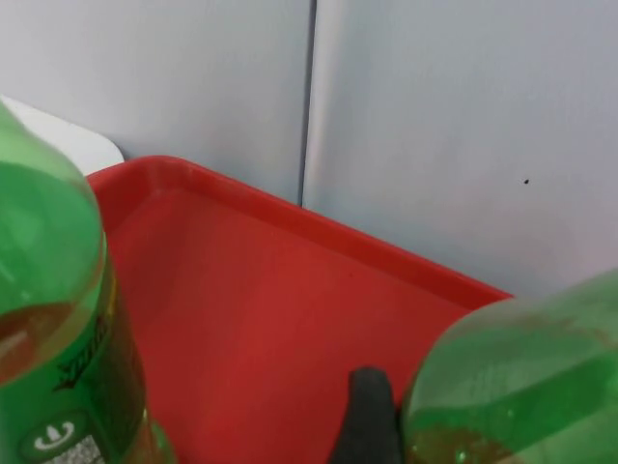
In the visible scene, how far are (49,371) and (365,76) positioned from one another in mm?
187

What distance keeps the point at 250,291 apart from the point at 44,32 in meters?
0.179

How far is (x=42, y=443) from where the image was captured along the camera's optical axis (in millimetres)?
125

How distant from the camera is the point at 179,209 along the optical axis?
0.328 meters

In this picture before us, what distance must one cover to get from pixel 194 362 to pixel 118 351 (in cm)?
14.6

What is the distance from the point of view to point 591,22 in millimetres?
200

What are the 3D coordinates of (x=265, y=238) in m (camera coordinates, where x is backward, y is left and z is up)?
(-0.327, 0.024, 0.006)

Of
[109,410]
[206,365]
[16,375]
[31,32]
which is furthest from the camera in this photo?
[31,32]

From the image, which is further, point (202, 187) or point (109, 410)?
point (202, 187)

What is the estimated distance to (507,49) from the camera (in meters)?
0.220

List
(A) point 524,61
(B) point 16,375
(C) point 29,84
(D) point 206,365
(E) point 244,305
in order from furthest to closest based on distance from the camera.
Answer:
(C) point 29,84 → (E) point 244,305 → (D) point 206,365 → (A) point 524,61 → (B) point 16,375

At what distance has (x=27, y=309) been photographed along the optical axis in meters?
0.104

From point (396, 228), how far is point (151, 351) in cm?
13.9

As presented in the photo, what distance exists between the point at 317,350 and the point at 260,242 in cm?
7.2

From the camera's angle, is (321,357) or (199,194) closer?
(321,357)

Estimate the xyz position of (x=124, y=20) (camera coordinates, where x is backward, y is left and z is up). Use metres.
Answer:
(-0.291, 0.090, 0.112)

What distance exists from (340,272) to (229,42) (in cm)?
12.9

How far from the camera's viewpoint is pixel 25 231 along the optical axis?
104 mm

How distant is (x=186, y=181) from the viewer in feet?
1.098

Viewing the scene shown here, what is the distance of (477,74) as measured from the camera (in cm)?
23.2

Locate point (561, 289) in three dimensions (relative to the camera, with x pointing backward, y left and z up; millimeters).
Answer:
(-294, -126, -20)

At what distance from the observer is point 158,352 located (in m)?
0.282

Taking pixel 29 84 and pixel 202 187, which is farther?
pixel 29 84
